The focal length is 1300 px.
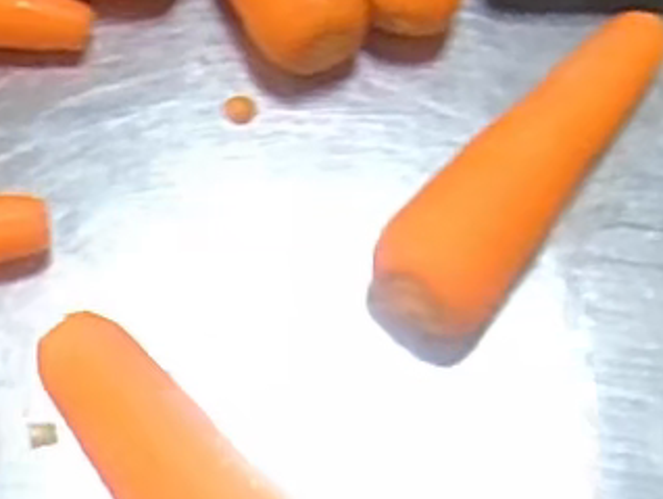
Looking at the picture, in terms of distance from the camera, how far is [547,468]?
48.7 centimetres

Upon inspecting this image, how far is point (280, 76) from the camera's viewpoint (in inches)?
21.43

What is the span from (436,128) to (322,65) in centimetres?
5.4

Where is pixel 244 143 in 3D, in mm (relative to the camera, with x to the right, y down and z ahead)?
(-36, -44, 531)

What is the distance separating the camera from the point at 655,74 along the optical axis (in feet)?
1.801

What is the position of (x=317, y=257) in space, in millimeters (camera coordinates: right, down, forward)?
(-6, 3, 511)

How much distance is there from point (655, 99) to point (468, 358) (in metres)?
0.143

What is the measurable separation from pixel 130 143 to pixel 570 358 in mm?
193

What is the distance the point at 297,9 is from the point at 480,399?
16.7cm

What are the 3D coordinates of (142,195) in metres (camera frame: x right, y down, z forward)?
(-0.076, -0.022, 0.519)

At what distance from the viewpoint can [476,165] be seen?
1.627ft

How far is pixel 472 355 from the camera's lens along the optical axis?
19.62 inches

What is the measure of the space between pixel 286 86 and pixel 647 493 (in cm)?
21.2

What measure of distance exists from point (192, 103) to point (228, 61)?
0.025 metres

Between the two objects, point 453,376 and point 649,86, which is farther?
point 649,86

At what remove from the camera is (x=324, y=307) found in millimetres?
503

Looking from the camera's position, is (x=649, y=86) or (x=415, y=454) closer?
(x=415, y=454)

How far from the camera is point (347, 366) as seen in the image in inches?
19.40

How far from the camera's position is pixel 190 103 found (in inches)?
21.18

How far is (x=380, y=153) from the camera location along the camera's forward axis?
53.1 cm
